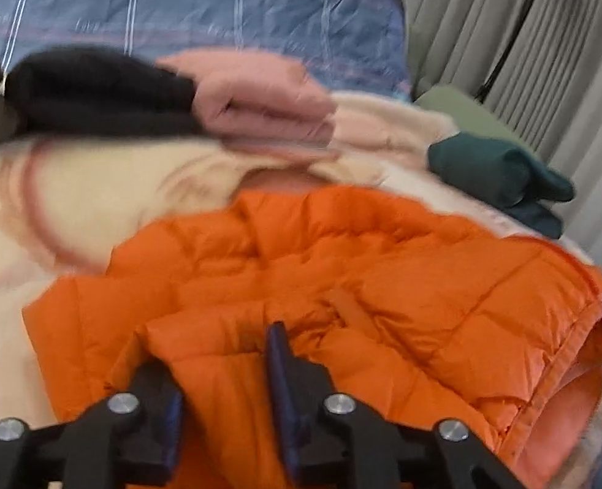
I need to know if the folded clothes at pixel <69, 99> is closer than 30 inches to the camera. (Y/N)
Y
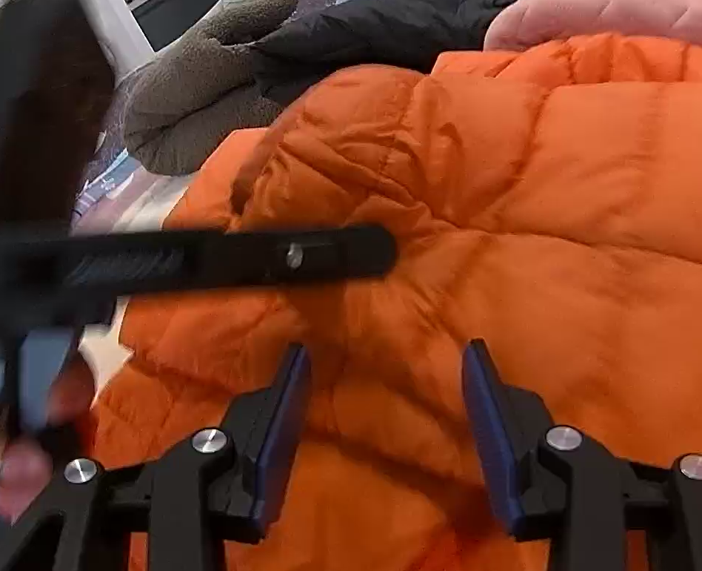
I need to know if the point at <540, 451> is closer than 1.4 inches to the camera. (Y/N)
N
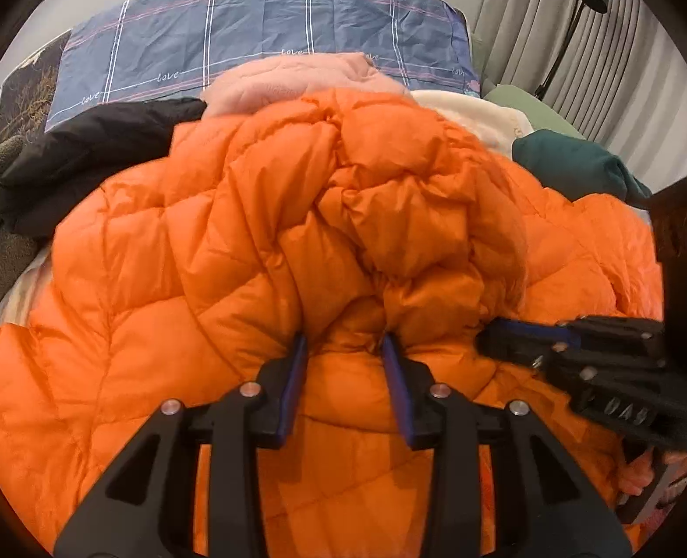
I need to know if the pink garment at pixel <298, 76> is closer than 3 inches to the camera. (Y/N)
N
